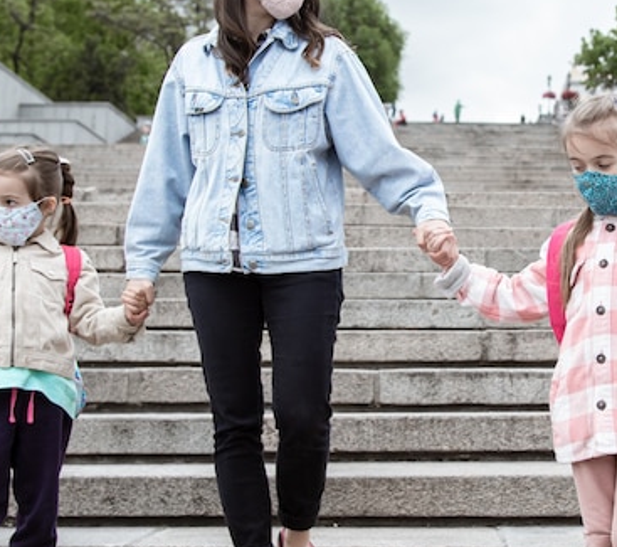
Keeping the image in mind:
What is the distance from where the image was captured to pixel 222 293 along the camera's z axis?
2955mm

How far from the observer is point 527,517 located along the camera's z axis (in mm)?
3834

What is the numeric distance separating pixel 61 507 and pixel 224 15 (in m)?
1.84

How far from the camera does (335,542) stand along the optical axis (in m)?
3.55

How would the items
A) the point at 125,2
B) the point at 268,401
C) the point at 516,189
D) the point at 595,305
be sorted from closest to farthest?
1. the point at 595,305
2. the point at 268,401
3. the point at 516,189
4. the point at 125,2

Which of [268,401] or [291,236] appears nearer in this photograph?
[291,236]

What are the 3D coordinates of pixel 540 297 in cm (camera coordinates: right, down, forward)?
(63, 6, 298)

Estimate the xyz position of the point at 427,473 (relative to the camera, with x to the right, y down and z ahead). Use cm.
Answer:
(42, 71, 389)

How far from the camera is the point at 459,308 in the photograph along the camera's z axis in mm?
5309

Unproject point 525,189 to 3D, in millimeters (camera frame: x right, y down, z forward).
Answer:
(2056, -800, 10351)

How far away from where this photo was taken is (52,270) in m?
3.30

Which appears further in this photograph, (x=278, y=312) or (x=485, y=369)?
(x=485, y=369)

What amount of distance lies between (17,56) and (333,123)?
37514 mm

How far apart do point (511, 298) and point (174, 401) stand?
2.05 meters

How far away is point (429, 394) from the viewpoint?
15.0 ft

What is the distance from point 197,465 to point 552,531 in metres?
1.33

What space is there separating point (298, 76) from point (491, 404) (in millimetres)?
2052

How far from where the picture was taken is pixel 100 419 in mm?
4189

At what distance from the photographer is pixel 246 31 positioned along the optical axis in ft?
9.97

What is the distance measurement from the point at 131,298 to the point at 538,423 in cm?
188

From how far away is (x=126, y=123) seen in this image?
27.1 metres

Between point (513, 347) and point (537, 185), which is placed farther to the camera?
point (537, 185)

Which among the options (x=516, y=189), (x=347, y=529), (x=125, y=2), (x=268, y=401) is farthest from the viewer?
(x=125, y=2)
